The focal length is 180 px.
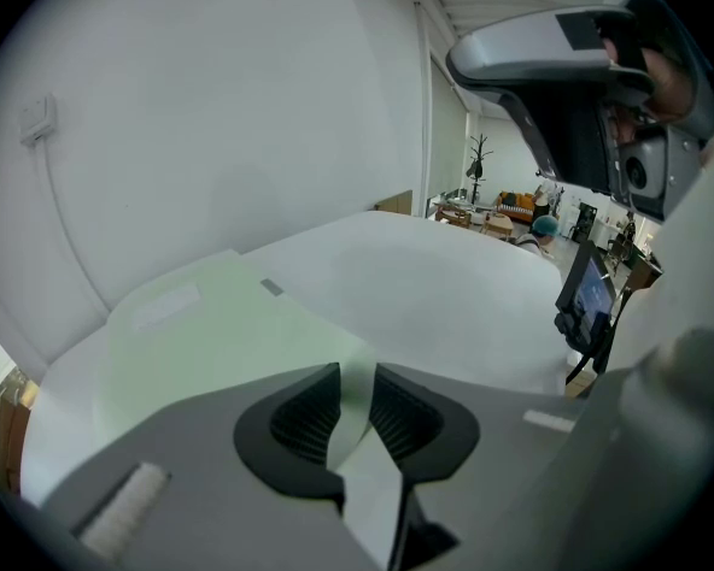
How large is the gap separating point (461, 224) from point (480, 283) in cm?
209.8

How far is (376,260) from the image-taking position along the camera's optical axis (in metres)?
0.359

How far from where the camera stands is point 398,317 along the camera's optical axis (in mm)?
238

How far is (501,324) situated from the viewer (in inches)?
8.29

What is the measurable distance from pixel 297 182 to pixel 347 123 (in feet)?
1.185

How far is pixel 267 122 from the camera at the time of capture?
1.216ft

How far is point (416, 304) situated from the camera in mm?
255

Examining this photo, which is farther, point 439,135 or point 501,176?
point 501,176

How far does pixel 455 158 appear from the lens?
107.51 inches

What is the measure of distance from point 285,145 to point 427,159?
1.324 meters

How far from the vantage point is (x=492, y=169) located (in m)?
3.057

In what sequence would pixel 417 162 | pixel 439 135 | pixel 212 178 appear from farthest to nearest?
pixel 439 135 → pixel 417 162 → pixel 212 178

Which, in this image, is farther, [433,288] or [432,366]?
[433,288]

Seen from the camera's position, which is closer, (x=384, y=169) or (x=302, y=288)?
(x=302, y=288)

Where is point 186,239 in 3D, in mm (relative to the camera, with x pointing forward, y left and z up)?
(343, 426, 112)

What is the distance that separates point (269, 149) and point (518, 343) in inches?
27.40

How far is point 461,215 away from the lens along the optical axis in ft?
5.811

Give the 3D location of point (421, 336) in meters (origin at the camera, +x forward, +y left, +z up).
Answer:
(0.210, -0.078, -0.062)

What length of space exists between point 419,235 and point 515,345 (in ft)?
1.123

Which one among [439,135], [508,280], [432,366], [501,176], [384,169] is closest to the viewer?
[432,366]

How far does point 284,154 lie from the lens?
45.7 centimetres

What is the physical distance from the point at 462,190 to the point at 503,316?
4.562 metres

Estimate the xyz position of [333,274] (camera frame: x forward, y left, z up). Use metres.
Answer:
(0.330, 0.043, 0.021)
